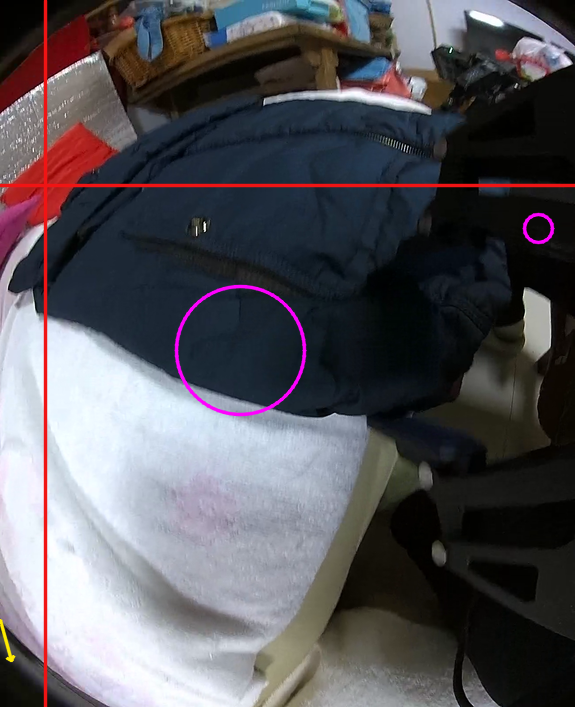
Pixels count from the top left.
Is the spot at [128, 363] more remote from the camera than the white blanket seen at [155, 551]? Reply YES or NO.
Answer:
YES.
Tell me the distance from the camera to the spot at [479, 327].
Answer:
The camera is 8.2cm from the spot at [479, 327].
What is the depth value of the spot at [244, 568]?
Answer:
Its depth is about 8.6cm.
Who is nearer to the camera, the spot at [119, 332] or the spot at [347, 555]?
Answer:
Should be the spot at [347, 555].
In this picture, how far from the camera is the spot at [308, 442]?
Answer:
I'd say 11.0cm.
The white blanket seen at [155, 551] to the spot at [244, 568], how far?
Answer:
I'd say 4.2cm.
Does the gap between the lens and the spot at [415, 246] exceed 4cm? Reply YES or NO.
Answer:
YES.
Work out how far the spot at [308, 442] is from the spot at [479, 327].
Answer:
Best guess: 8.2cm.
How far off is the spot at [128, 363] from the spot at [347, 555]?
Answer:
Just about 14.6cm.
